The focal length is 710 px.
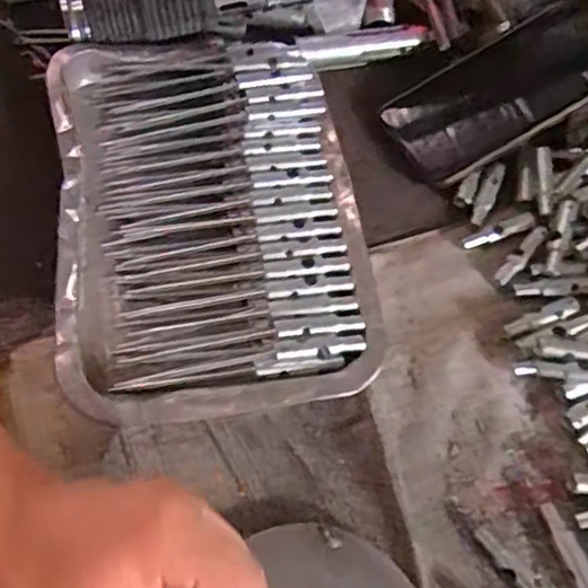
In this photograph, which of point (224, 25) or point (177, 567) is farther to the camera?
point (224, 25)

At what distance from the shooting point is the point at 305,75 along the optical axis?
46.8cm

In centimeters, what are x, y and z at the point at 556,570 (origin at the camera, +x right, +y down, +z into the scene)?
(13.4, 14.2, 40.3)

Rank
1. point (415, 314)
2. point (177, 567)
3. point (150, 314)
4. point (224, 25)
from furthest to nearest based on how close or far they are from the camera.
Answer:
point (224, 25) → point (415, 314) → point (150, 314) → point (177, 567)

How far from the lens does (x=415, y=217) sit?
48.3 cm

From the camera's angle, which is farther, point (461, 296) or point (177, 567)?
point (461, 296)

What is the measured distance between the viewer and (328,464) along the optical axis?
0.405m

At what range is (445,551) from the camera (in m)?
0.398

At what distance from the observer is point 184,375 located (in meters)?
0.394

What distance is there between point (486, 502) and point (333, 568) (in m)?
0.095

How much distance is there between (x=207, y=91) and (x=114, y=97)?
0.065m

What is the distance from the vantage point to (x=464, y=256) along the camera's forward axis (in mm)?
475

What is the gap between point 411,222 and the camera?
481 mm

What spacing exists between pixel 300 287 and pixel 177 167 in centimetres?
11.5

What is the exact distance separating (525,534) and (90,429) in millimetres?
240

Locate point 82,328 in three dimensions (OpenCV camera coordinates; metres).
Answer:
(-0.123, 0.020, 0.403)

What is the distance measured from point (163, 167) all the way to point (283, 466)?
19.8 cm

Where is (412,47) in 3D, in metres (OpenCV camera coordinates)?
(0.087, -0.184, 0.530)

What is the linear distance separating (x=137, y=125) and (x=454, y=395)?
0.259m

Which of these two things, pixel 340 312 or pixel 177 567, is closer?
pixel 177 567

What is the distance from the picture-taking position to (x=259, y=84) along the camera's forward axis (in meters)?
0.455

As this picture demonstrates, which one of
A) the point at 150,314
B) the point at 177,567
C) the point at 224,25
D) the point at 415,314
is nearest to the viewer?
the point at 177,567

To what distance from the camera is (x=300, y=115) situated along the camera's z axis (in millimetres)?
456
